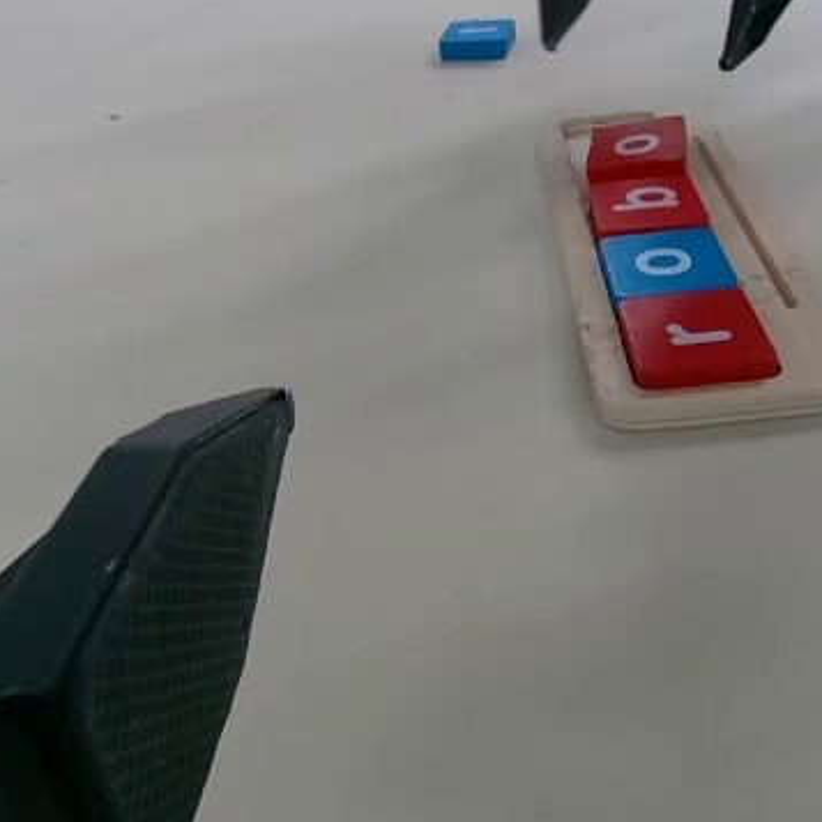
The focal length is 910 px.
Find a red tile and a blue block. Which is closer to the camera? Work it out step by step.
Red tile: pixel (705, 339), depth ≈ 23.4 cm
Blue block: pixel (675, 261), depth ≈ 26.5 cm
Depths: 23.4 < 26.5
Answer: red tile
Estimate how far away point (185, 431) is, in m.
0.08
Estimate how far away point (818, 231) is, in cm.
29.5
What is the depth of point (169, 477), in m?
0.07
